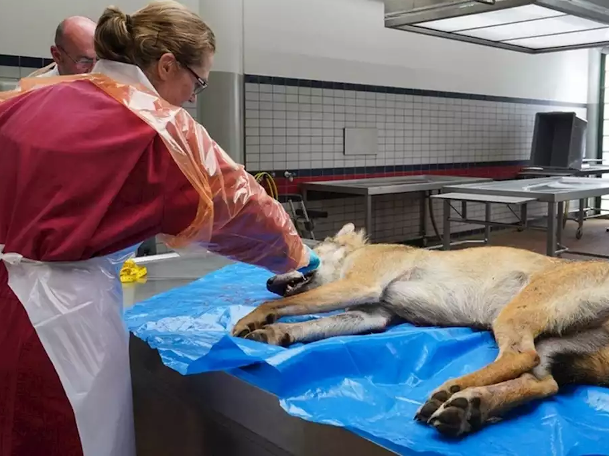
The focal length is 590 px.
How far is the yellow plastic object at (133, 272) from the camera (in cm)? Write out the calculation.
Endpoints: (120, 271), (147, 271)
Physical span ≈ 10.3 cm
Apparent span = 147 − 120 = 27 px
Distance from the camera = focal length × physical span / apparent span = 590 × 10.3 / 27 = 225.1 cm
